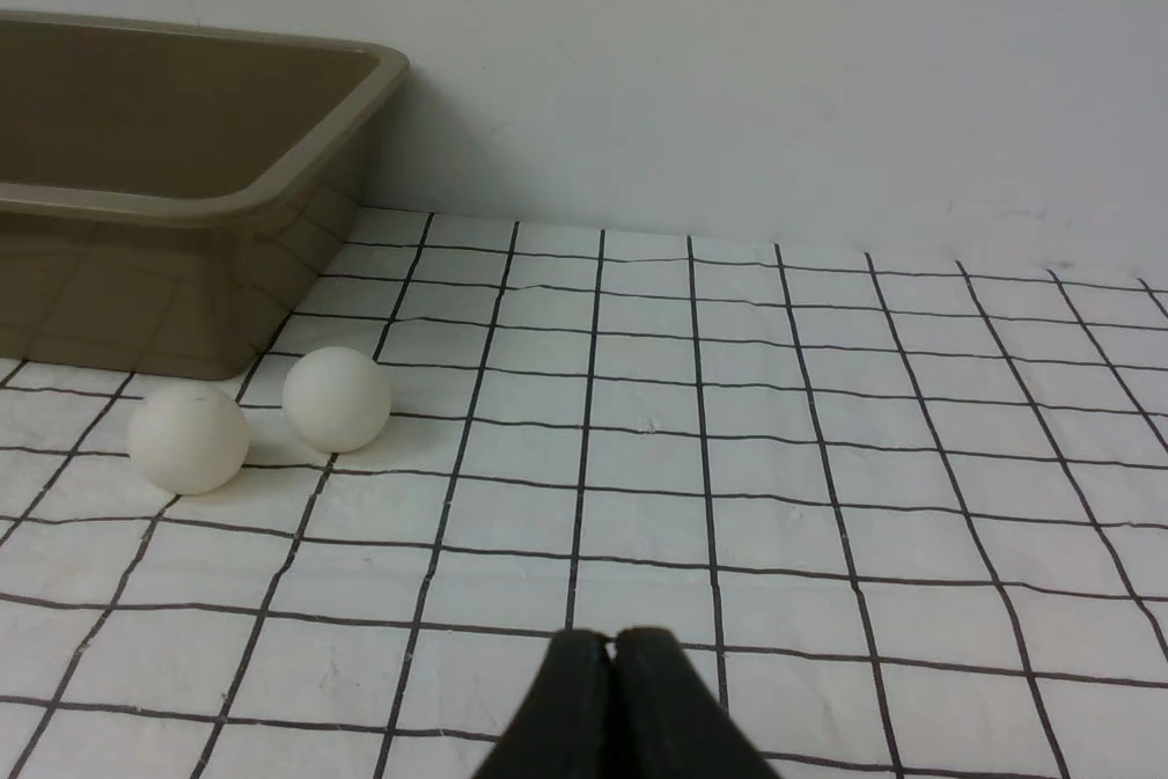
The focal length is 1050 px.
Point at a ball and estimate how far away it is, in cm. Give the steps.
Pixel: (188, 426)
Edges: (163, 489), (214, 387)
Apparent span = sqrt((214 - 163)^2 + (489 - 387)^2) = 114 px
Actual span ≈ 3.9 cm
Depth = focal length * actual span / apparent span = 1050 * 3.9 / 114 = 35.9 cm
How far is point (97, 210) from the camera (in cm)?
36.6
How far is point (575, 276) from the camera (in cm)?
54.1
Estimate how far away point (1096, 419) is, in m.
0.446
